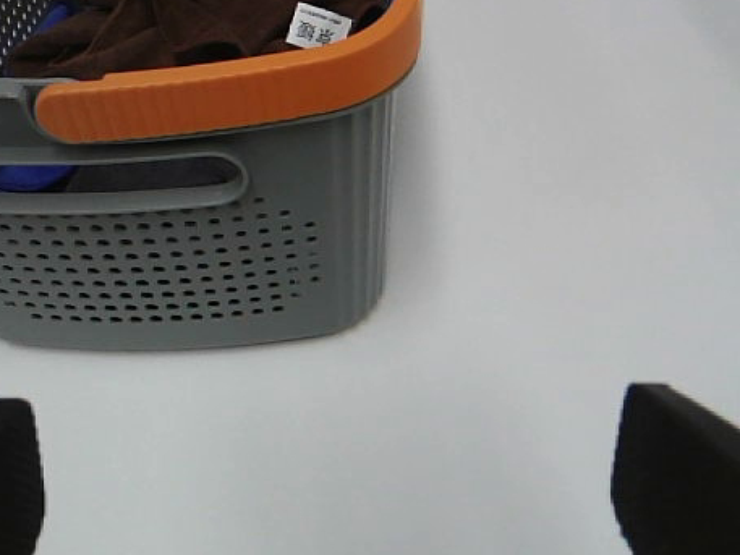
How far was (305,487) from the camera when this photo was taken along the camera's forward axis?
38.6cm

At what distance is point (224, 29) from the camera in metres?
0.445

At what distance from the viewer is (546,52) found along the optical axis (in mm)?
595

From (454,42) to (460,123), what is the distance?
94mm

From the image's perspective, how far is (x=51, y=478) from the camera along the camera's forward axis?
390 millimetres

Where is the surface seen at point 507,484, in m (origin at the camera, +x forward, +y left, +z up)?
(0.386, -0.064, -0.097)

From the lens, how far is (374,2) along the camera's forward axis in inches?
19.88

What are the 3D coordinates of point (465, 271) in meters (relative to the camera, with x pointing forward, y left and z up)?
(0.467, -0.055, 0.004)

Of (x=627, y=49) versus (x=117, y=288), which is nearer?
(x=117, y=288)

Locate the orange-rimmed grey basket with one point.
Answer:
(156, 266)

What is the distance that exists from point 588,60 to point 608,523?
0.347 meters

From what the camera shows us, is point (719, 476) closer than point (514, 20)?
Yes

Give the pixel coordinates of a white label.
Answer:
(321, 26)

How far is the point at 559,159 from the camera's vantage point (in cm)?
52.3

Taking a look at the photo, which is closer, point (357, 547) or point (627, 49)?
point (357, 547)

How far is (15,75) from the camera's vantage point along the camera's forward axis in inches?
18.25

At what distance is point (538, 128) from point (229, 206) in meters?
0.279

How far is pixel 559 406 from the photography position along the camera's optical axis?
412 mm

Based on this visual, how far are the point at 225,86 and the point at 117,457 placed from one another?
0.692 ft
